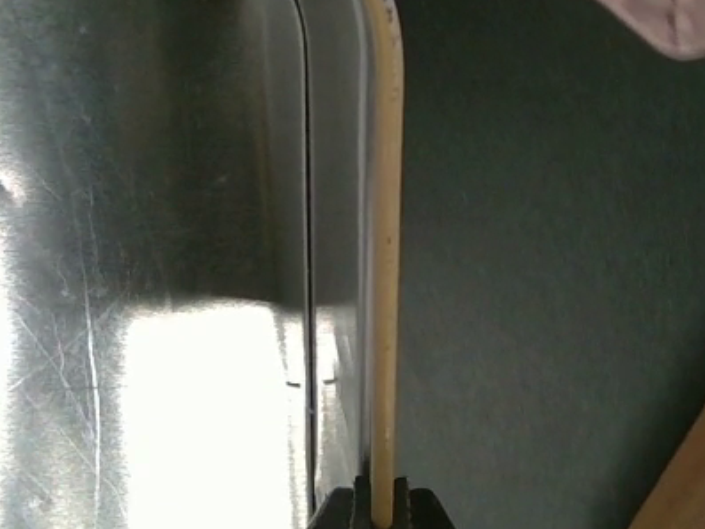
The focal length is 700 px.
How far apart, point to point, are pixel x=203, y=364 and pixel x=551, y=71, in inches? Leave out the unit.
3.2
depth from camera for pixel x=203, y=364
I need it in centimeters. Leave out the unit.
12.0
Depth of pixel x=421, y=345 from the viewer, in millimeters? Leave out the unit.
137
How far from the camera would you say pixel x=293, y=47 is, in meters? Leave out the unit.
0.109
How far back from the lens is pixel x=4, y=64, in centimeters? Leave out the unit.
10.3
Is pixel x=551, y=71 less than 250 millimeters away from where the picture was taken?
Yes
